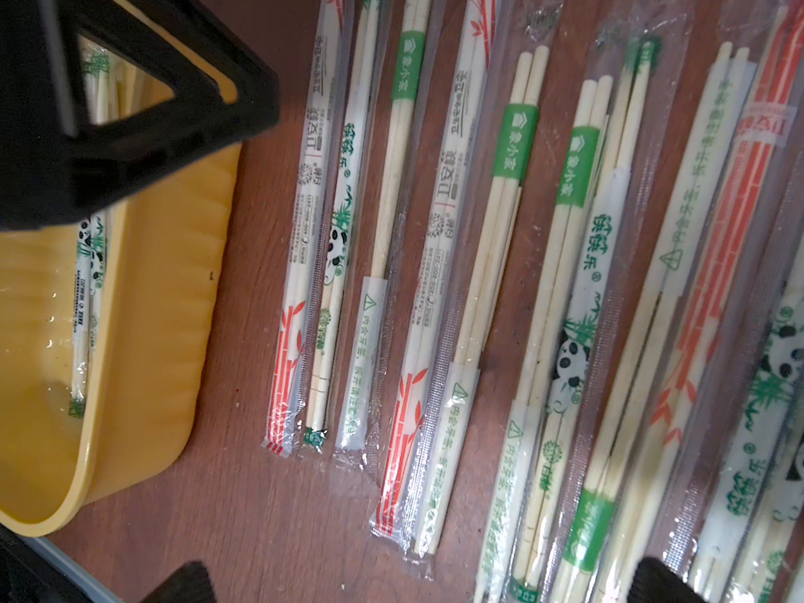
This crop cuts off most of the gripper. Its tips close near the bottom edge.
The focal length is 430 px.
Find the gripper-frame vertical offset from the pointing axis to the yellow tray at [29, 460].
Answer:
down by 7.4 cm
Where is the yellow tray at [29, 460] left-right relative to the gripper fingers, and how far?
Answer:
left by 22.9 cm
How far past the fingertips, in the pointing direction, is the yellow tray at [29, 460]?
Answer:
about 12.5 cm
